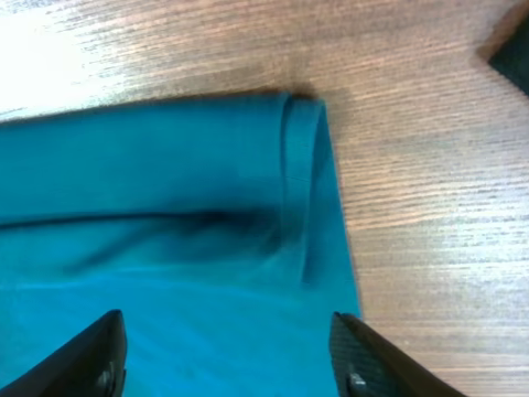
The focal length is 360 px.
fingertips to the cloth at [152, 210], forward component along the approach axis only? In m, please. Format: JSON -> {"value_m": 0.119}
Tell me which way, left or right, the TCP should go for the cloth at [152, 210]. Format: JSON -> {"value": "left"}
